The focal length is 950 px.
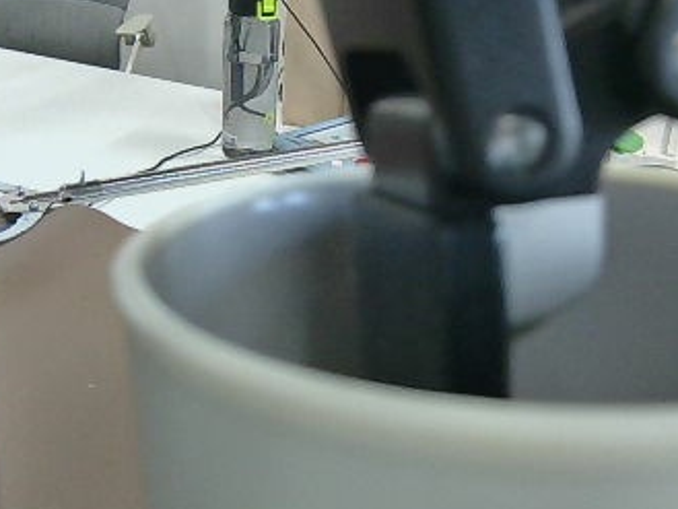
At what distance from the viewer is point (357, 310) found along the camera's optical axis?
122 millimetres

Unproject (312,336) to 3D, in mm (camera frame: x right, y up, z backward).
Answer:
(-4, -13, -156)

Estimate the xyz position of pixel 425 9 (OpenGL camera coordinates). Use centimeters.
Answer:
(0.8, 2.4, -9.3)

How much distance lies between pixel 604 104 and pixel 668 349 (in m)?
0.07

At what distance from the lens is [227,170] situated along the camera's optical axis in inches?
35.95

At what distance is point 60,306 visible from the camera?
67.2 centimetres

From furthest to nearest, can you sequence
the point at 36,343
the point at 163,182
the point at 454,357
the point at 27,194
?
the point at 163,182 > the point at 27,194 > the point at 36,343 > the point at 454,357

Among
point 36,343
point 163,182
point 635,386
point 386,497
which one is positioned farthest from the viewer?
point 163,182

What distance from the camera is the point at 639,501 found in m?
0.08

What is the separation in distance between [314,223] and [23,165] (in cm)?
107.6

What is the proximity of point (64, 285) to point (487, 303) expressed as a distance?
2.063ft

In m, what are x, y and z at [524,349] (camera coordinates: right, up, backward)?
(0.032, -0.016, -0.164)

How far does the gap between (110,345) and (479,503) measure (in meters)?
0.57

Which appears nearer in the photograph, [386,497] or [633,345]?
[386,497]

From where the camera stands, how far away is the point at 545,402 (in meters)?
0.17

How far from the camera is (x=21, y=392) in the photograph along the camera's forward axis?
57.8 cm

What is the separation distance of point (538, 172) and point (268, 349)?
66mm

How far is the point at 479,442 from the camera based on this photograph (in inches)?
3.19

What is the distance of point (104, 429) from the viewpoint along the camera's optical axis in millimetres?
551

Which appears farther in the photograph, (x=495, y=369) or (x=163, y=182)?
(x=163, y=182)

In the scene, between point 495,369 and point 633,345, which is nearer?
point 495,369

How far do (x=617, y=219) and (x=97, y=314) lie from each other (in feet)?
1.81

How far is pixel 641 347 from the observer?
0.16 m
